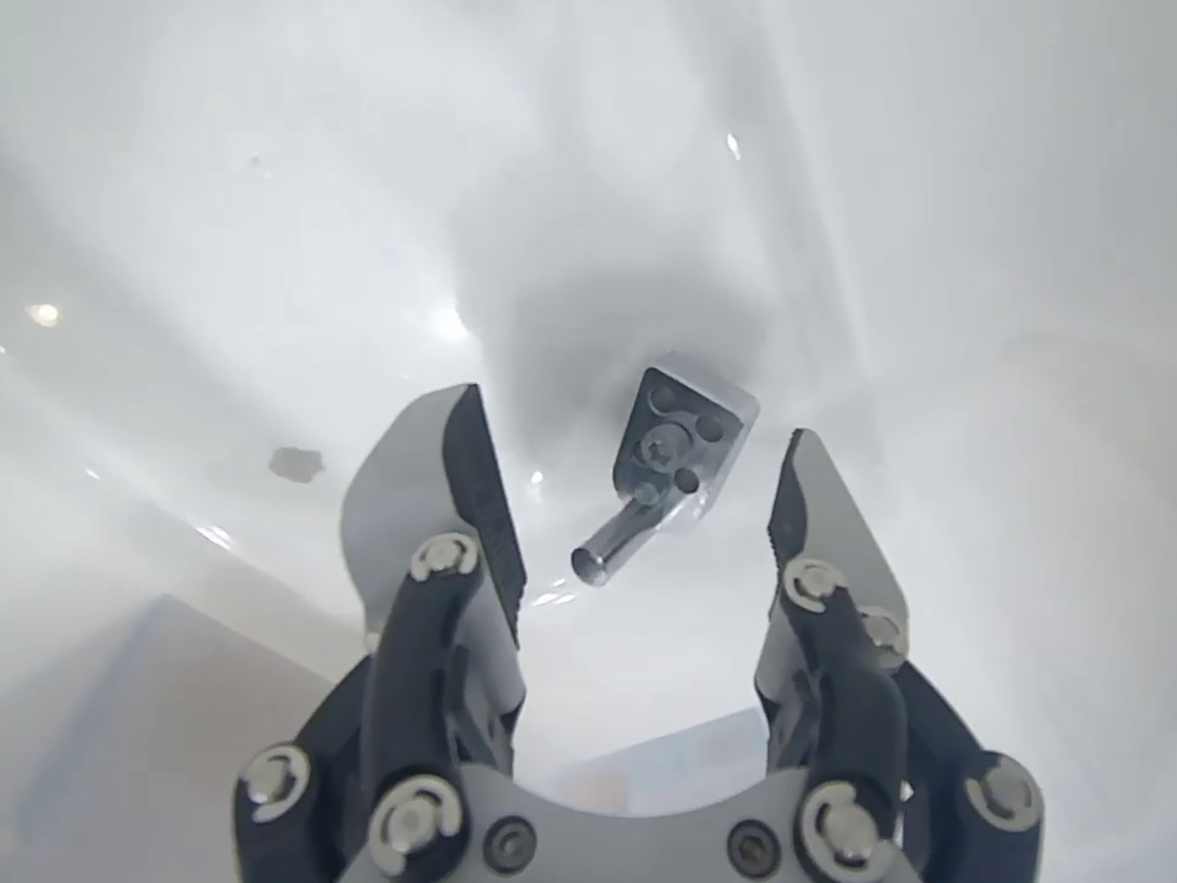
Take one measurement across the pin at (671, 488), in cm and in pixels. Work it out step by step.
Real span ≈ 2.2 cm
Opposite edges: (614, 464), (710, 505)
Span in pixels = √((710 − 614)² + (505 − 464)²) = 104 px
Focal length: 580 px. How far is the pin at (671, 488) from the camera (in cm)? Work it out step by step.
Depth = focal length × real span ÷ span in pixels = 580 × 2.2 ÷ 104 = 12.3 cm
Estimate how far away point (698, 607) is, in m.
0.181
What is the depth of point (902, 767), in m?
0.067
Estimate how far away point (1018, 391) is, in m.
0.136
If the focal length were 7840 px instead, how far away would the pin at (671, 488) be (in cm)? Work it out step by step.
Depth = focal length × real span ÷ span in pixels = 7840 × 2.2 ÷ 104 = 165.8 cm
